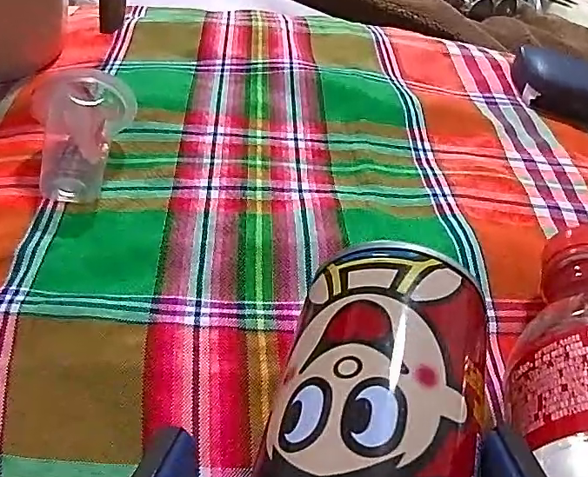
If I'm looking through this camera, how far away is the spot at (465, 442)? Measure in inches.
Roughly 4.0 in
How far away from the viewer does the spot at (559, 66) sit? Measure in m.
Roughly 0.302 m
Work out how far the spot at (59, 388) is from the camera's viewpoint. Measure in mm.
Roughly 139 mm
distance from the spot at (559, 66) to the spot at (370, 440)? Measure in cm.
Roughly 29.9 cm
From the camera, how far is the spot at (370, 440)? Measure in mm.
Roughly 94 mm
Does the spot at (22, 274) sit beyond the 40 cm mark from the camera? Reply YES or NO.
NO
